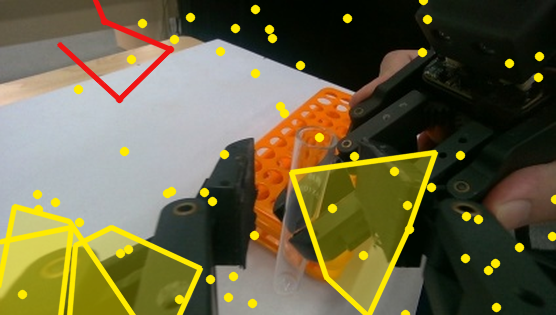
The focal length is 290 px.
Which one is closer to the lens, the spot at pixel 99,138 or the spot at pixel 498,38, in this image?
the spot at pixel 498,38

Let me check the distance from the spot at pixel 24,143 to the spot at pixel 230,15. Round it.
roughly 50 inches

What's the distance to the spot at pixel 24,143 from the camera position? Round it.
roughly 12 inches

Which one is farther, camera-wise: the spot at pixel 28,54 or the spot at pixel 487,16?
the spot at pixel 28,54

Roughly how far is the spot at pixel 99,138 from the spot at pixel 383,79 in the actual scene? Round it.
roughly 12 inches

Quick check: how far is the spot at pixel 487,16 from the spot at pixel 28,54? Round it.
roughly 99 inches

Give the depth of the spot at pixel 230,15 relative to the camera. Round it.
roughly 54 inches

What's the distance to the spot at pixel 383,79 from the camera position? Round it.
roughly 7 inches

